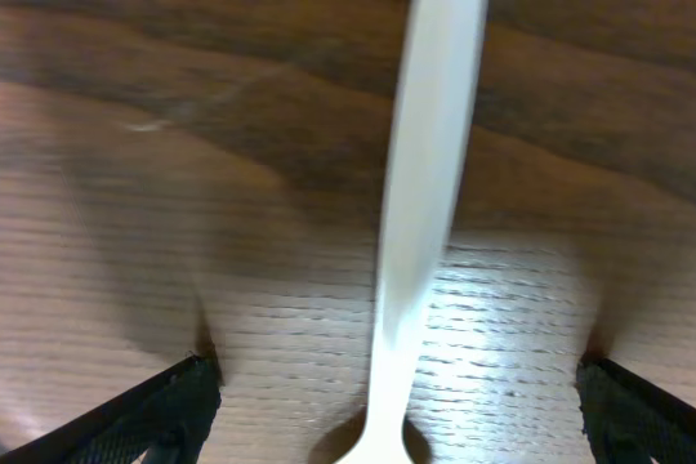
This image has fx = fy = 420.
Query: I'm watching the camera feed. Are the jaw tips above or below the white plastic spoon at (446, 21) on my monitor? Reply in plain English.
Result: In the camera image, the jaw tips are below the white plastic spoon at (446, 21).
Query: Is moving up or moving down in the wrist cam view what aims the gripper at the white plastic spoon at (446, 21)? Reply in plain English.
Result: Shift up, then it points at the white plastic spoon.
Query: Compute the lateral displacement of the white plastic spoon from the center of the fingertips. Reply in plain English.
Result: For the white plastic spoon: 9 mm right.
